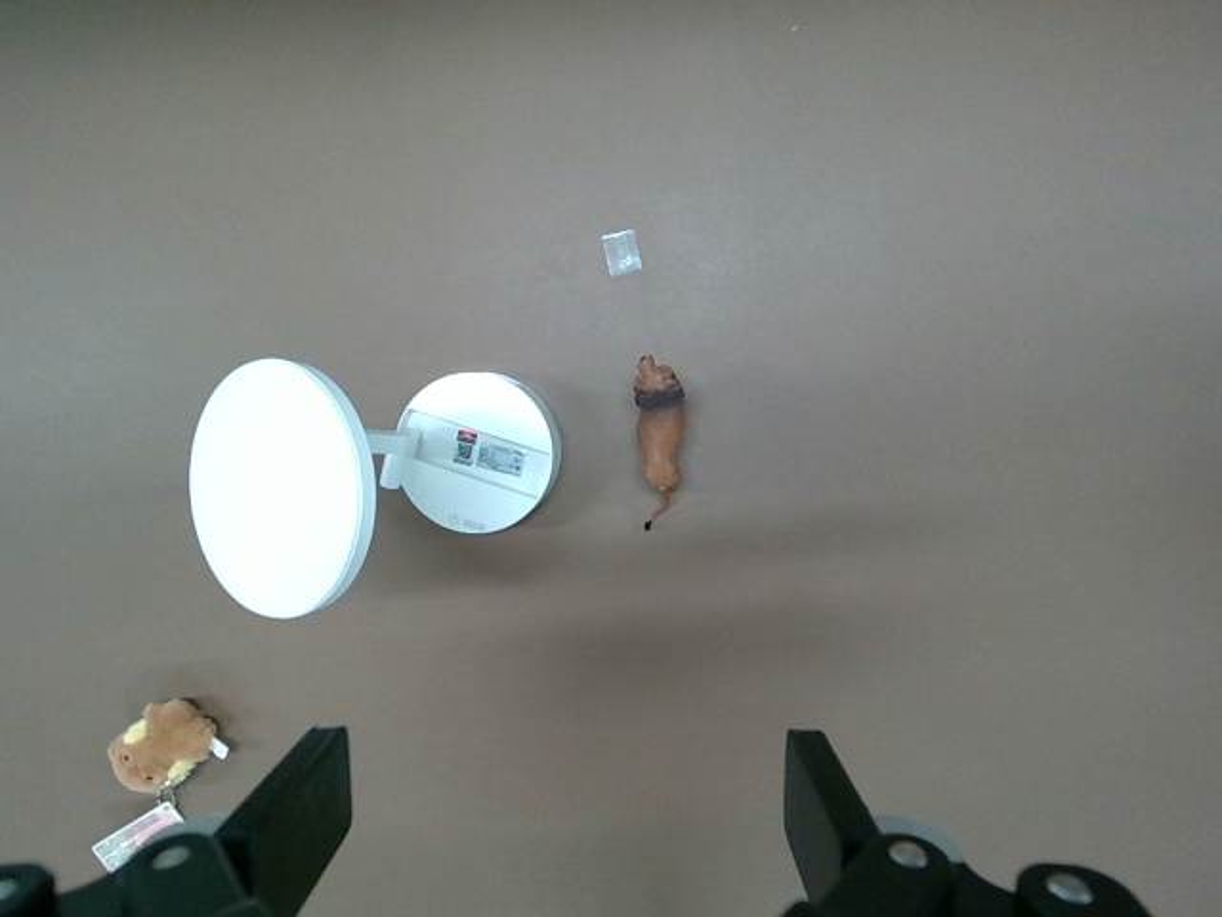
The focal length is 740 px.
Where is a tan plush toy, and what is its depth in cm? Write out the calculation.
Location: (165, 747)
Endpoints: (126, 787), (200, 709)
Apparent span = sqrt((200 - 126)^2 + (787 - 709)^2) = 108 px
True span ≈ 8.2 cm
Distance from the camera = focal length * true span / apparent span = 740 * 8.2 / 108 = 56.2 cm
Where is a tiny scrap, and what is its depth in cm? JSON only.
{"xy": [623, 253], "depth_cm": 54.1}
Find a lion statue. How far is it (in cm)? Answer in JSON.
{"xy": [663, 436], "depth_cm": 50.6}
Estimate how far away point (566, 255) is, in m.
0.545
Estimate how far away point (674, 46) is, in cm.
52.1
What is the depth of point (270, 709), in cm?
60.8
